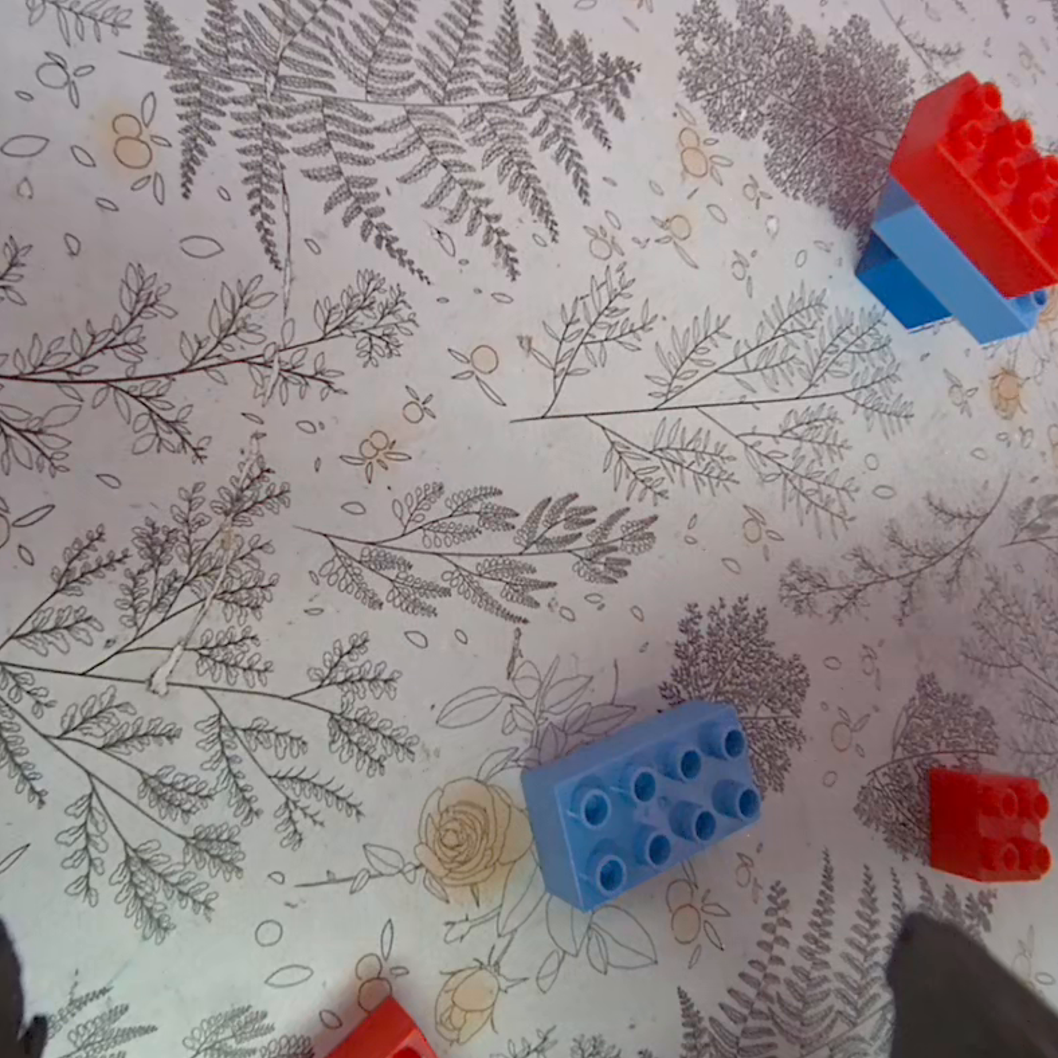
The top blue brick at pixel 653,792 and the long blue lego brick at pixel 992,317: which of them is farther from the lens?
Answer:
the long blue lego brick
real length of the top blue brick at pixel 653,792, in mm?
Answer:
about 67 millimetres
